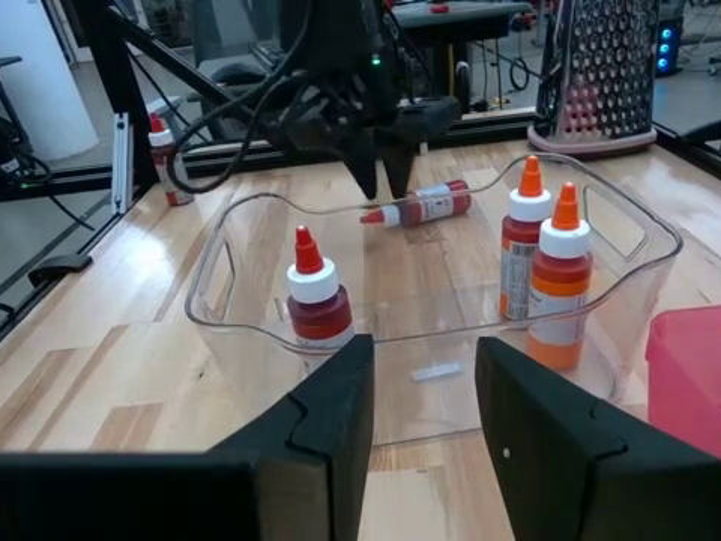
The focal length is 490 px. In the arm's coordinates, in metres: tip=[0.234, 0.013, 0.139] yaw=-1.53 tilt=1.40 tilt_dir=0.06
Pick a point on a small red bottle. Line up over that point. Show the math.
Small red bottle: at (317, 302)
Going straight down, the gripper lands: below the image
Gap right in the image ≈ -0.051 m
Gap up in the image ≈ 0.128 m
Image right, in the arm's axes = (cos(yaw), sin(yaw)) = (cos(-1.53), sin(-1.53)) = (0.041, -0.999)
Image up, in the arm's axes = (-sin(yaw), cos(yaw)) = (0.999, 0.041)
Move = gap right × image right + gap up × image up = -0.051 × (0.041, -0.999) + 0.128 × (0.999, 0.041) = (0.126, 0.056) m
Target = tip + move = (0.234, 0.013) + (0.126, 0.056) = (0.360, 0.069) m
Length of the move = √(0.126² + 0.056²) = 0.138 m
Lined up before moving (within 0.02 m)? 0.138 ≥ 0.02, so no
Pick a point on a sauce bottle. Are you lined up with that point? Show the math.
Sauce bottle: at (532, 197)
Going straight down, the gripper lands: below the image
Gap right in the image ≈ 0.080 m
Gap up in the image ≈ 0.205 m
Image right, in the arm's axes = (cos(yaw), sin(yaw)) = (cos(-1.53), sin(-1.53)) = (0.041, -0.999)
Image up, in the arm's axes = (-sin(yaw), cos(yaw)) = (0.999, 0.041)
Move = gap right × image right + gap up × image up = 0.080 × (0.041, -0.999) + 0.205 × (0.999, 0.041) = (0.208, -0.072) m
Target = tip + move = (0.234, 0.013) + (0.208, -0.072) = (0.442, -0.059) m
Length of the move = √(0.208² + (-0.072)²) = 0.220 m
Lined up (within 0.02 m)? 0.220 ≥ 0.02, so no
